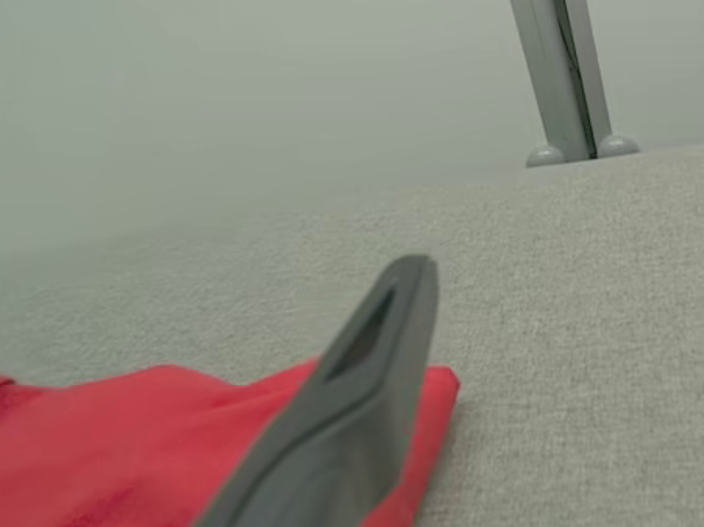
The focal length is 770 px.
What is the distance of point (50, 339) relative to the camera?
432mm

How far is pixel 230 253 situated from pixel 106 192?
0.52 m

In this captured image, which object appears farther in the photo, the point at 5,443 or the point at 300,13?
the point at 300,13

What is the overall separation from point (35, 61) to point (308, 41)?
11.42 inches

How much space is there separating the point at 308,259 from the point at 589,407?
20.1 cm

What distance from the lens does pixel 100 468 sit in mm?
238

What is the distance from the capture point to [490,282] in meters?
0.33

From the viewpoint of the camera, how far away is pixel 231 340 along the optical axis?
362 mm

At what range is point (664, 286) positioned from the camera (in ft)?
0.92

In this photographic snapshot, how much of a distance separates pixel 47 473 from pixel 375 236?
0.20 metres

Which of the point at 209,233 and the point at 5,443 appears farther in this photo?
the point at 209,233

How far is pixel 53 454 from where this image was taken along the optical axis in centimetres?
25.8

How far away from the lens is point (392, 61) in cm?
72.2

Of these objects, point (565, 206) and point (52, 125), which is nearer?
point (565, 206)

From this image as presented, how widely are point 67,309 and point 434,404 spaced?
274mm

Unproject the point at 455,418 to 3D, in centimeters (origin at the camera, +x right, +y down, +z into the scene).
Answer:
(3.4, 5.3, 26.3)

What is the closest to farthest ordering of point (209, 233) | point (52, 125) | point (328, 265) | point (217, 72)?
point (328, 265) < point (209, 233) < point (217, 72) < point (52, 125)

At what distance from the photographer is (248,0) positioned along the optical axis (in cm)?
74.0

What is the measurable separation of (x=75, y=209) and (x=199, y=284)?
58.4 cm

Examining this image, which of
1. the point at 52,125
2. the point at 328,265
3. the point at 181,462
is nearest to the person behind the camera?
the point at 181,462

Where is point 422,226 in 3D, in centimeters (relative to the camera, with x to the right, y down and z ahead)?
(3.6, -1.9, 40.1)

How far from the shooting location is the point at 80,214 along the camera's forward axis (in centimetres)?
96.9

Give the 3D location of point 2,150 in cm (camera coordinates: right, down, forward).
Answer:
(-35.9, -12.3, 95.0)
